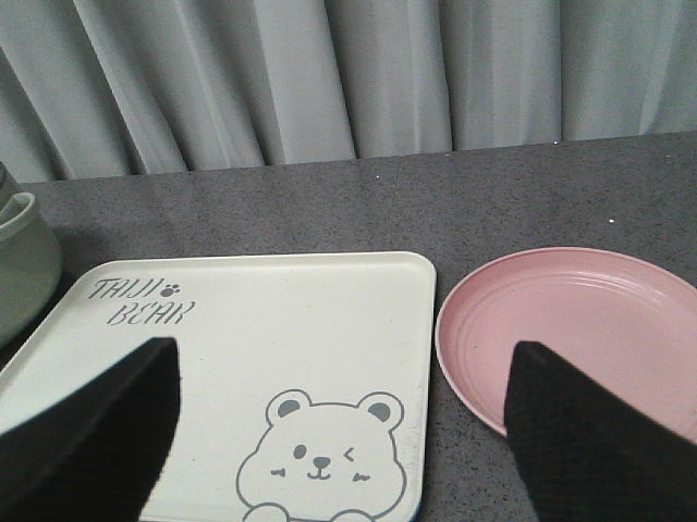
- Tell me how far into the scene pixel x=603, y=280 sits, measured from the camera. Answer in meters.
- Maybe 0.442 meters.
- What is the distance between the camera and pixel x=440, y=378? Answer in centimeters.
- Pixel x=440, y=378 sits about 41.0 centimeters away.
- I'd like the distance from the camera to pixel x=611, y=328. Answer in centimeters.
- The camera is 41.3 centimeters from pixel x=611, y=328.
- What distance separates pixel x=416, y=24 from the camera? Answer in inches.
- Somewhere near 23.7 inches.
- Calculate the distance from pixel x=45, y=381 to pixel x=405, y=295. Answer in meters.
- About 0.326 meters.
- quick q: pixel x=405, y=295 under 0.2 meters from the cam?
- No
